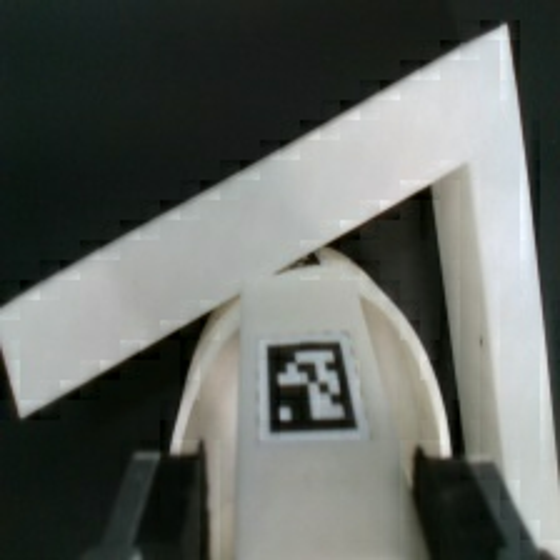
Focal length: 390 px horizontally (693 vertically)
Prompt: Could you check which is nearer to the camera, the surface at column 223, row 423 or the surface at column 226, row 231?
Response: The surface at column 226, row 231.

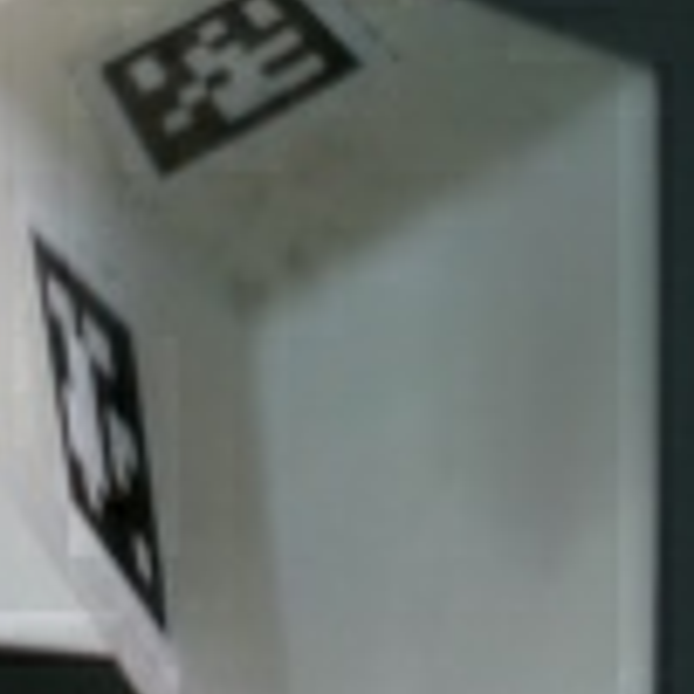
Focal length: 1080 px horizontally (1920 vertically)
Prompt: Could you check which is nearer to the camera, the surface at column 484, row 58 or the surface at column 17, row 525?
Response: The surface at column 484, row 58.

